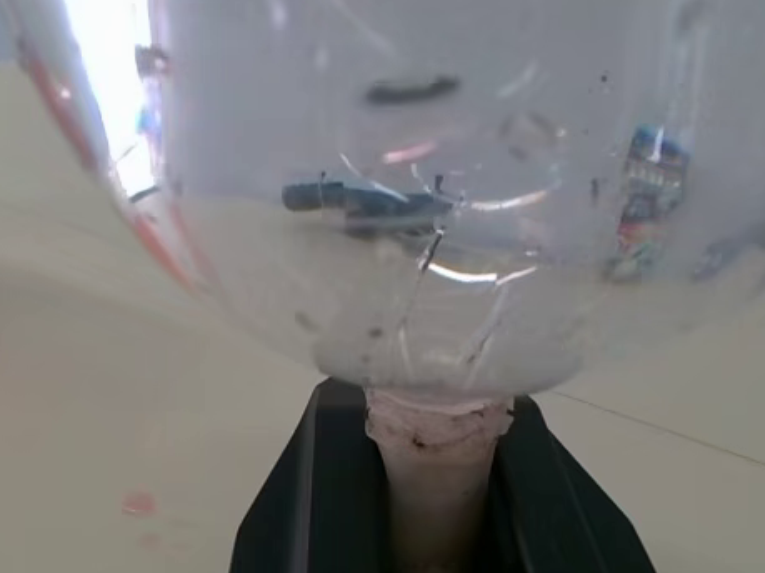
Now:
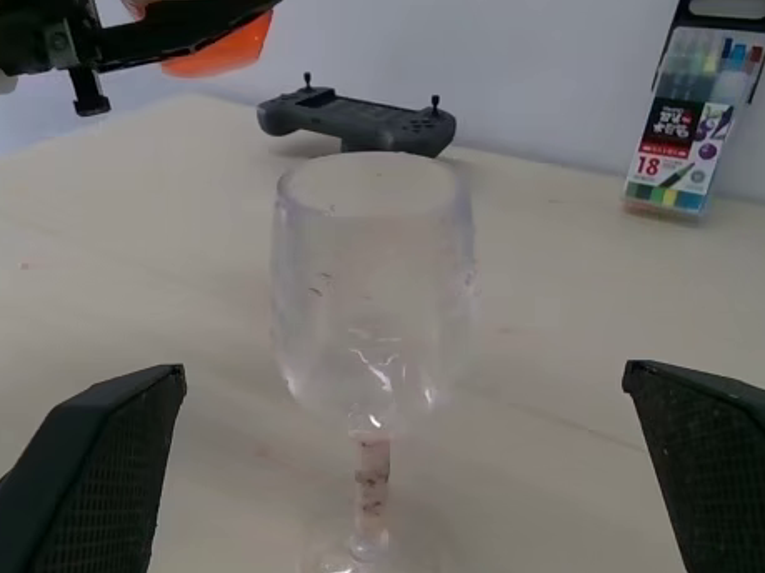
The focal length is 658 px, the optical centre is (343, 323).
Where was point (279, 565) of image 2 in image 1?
out of view
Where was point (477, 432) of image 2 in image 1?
[590, 464]
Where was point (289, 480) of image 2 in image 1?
[188, 565]
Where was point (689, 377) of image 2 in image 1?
on the gripper
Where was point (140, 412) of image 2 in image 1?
on the gripper
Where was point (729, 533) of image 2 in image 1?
on the gripper
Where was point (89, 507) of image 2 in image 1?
on the gripper
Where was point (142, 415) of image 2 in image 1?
on the gripper
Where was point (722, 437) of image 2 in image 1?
on the gripper
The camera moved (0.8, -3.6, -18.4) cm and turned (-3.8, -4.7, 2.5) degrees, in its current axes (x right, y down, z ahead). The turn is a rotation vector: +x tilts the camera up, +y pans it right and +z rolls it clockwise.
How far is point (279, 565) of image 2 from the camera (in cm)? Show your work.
Same point in image 1: out of view, so can't triangulate
Estimated depth ≈ 28.5 cm
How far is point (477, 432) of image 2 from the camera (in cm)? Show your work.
Same point in image 1: (590, 464)
Lens distortion: small
With the camera's turn undone = (590, 464) rotated by (3.8, 4.7, -2.5) degrees = (656, 411)
Shift in x = 656 - 477 = 179 px
Pixels from centre = 656 - 343 = 313 px
Depth = (focal length * move right - pixels from centre * move ahead) / shift = (658 * 0.8 - 313 * (-18.4)) / 179 = (526.4 - (-5759.2)) / 179 = 6285.6 / 179 = 35.1 cm
